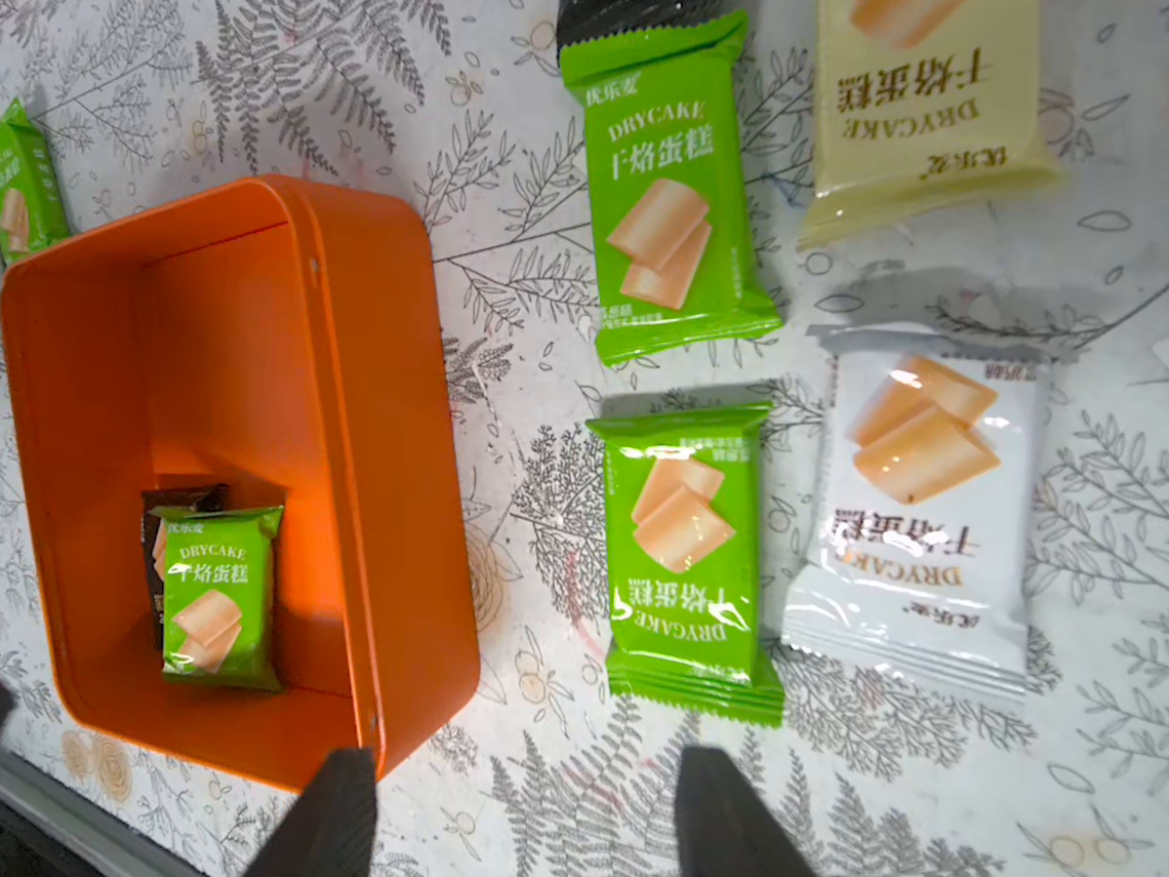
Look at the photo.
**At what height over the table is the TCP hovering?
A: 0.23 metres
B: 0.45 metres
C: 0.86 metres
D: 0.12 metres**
D

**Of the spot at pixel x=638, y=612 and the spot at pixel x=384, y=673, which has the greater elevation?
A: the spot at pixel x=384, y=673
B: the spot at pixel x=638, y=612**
A

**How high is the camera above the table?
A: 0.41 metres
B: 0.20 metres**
B

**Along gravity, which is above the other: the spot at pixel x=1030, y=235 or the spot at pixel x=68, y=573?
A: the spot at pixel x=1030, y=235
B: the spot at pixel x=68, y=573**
B

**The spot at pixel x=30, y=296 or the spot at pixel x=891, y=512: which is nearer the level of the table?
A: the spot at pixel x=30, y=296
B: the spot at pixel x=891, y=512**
B

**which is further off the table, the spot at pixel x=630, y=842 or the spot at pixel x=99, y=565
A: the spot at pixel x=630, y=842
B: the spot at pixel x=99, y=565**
B

